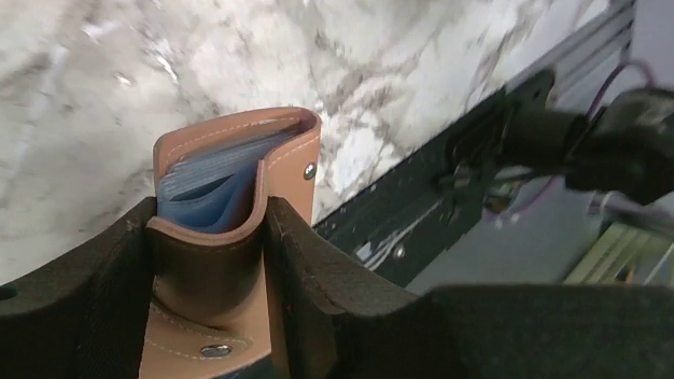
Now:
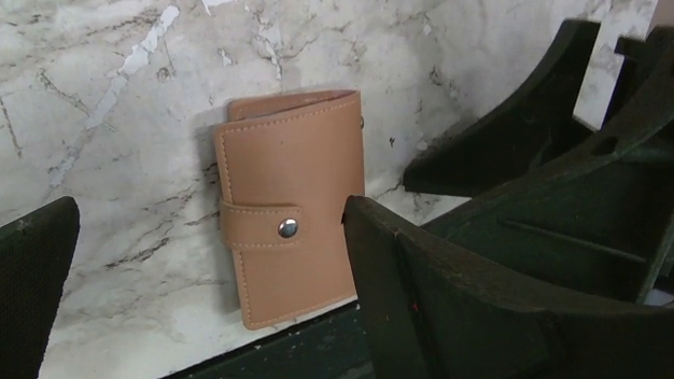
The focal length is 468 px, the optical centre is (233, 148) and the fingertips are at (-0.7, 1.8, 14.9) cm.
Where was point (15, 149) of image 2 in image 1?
out of view
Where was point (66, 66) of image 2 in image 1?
out of view
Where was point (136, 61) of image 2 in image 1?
[38, 107]
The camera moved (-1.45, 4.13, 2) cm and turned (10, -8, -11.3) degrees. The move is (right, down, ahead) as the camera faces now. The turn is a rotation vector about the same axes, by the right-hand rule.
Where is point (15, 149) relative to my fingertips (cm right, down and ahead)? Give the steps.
Same point in image 1: out of view, so can't triangulate
Estimated depth ~ 18.3 cm
Right of the camera = (x - centre x) * depth / focal length = (15 - 233) * 18.3 / 468 = -8.5 cm
Down from the camera = (y - centre y) * depth / focal length = (149 - 148) * 18.3 / 468 = 0.0 cm
From the fingertips = (right, down, depth) - fingertips = (-8.5, 0.0, 18.3) - (-0.7, 1.8, 14.9) = (-7.8, -1.8, 3.4) cm
Would the fingertips close on that exact spot? no
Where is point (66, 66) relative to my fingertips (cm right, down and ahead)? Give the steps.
Same point in image 1: out of view, so can't triangulate
Estimated depth ~ 18.5 cm
Right of the camera = (x - centre x) * depth / focal length = (66 - 233) * 18.5 / 468 = -6.6 cm
Down from the camera = (y - centre y) * depth / focal length = (66 - 148) * 18.5 / 468 = -3.2 cm
From the fingertips = (right, down, depth) - fingertips = (-6.6, -3.2, 18.5) - (-0.7, 1.8, 14.9) = (-5.9, -5.0, 3.6) cm
Would the fingertips close on that exact spot? no
